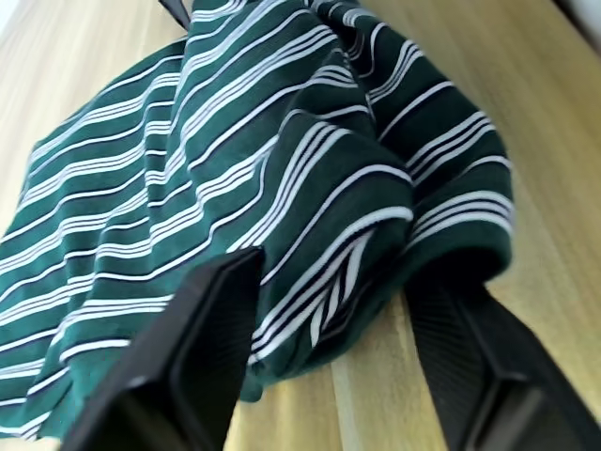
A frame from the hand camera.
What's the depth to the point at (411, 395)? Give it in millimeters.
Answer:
105 millimeters
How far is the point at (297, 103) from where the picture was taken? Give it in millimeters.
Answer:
103 millimeters
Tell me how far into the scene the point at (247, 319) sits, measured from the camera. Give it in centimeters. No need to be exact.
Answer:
8 centimeters
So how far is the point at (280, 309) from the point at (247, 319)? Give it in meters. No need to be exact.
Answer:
0.01 meters
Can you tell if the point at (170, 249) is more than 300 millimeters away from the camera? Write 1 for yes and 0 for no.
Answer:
0
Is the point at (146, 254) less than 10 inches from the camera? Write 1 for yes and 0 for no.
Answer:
1
